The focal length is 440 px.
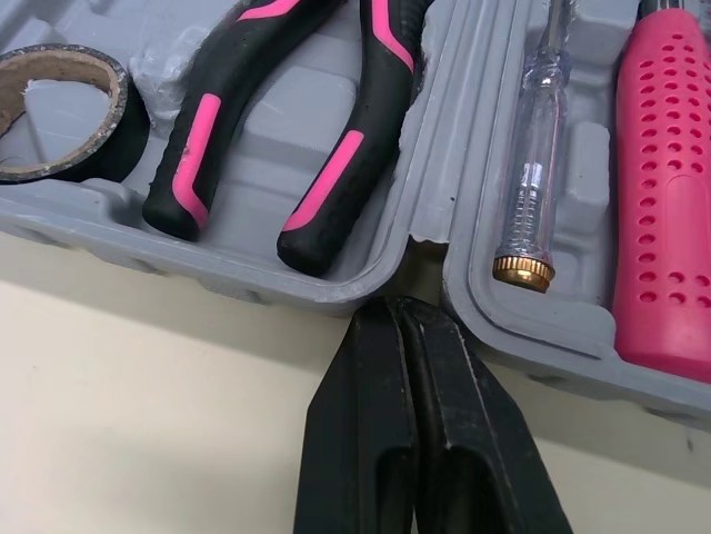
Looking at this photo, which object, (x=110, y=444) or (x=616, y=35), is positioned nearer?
(x=110, y=444)

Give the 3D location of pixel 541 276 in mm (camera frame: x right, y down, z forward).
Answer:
(37, 2, 90)

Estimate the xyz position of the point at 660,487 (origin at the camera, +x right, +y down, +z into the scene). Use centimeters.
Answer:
(6.3, 4.6, 9.3)

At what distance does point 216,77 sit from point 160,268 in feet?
0.158

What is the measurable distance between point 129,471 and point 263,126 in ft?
0.279

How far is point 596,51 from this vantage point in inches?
4.70

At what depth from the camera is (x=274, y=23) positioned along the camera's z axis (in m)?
0.113

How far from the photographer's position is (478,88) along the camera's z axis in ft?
0.342

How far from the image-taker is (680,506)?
0.300 feet

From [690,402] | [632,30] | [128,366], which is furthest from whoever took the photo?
[632,30]

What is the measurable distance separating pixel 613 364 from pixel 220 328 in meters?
0.081

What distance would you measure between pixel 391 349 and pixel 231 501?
49mm

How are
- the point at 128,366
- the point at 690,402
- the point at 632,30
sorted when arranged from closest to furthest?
1. the point at 690,402
2. the point at 128,366
3. the point at 632,30

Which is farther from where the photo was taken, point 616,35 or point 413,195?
point 616,35

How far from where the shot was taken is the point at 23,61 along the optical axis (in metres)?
0.110

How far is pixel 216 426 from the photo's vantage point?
0.310 ft

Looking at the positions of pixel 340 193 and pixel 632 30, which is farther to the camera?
pixel 632 30

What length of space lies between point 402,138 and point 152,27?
8.1 cm

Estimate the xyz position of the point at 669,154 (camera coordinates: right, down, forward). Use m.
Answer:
(0.070, -0.026, 0.100)

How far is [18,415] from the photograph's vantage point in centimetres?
9.4

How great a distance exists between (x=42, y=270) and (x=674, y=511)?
0.499 feet

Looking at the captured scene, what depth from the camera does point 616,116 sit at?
0.380 feet

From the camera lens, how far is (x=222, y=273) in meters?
0.084
